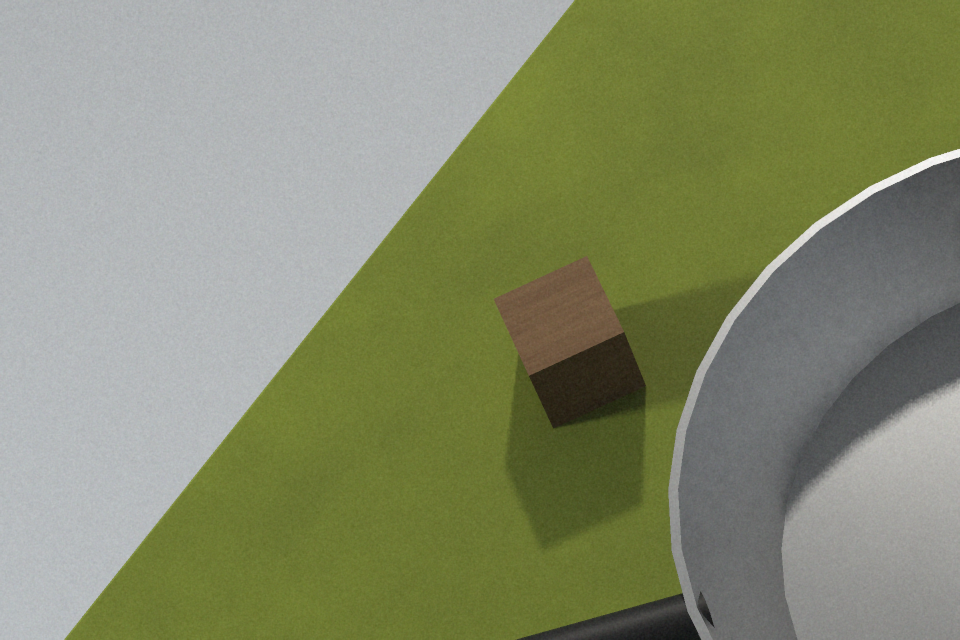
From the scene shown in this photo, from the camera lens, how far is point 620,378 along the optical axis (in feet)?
3.348

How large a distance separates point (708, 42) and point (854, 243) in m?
0.131

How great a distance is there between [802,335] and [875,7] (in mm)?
150

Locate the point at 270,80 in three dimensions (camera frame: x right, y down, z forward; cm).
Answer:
(-13.8, -15.8, 209.9)

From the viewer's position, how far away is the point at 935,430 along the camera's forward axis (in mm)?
988

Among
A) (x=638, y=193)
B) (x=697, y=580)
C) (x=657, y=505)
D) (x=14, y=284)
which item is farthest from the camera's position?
(x=14, y=284)

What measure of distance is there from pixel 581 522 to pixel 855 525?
3.48 inches

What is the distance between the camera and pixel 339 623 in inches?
39.76

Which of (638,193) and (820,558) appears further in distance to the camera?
(638,193)

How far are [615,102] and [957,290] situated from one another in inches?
5.90

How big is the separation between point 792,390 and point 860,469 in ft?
0.106

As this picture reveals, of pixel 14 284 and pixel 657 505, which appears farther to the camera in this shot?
pixel 14 284

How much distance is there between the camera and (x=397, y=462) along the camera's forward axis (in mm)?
1037

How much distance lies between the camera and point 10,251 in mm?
2077

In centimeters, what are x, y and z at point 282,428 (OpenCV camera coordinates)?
(-6.5, 3.6, 105.6)

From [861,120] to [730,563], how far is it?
18.4 cm

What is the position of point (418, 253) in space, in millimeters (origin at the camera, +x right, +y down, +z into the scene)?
(-21, -23, 1081)

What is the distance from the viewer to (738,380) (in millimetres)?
980

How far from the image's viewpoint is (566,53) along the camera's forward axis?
111.1 centimetres

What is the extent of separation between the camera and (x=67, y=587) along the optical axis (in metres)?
1.924

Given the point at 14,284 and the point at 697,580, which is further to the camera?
the point at 14,284

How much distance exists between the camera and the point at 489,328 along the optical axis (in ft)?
3.466

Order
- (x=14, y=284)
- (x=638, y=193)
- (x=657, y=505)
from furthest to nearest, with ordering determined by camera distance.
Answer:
(x=14, y=284), (x=638, y=193), (x=657, y=505)
